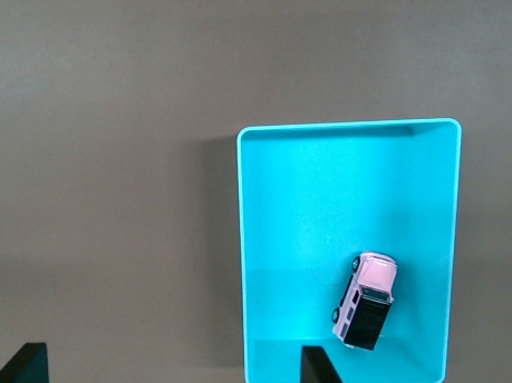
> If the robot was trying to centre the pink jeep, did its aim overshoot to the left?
yes
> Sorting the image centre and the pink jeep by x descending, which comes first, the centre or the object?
the object
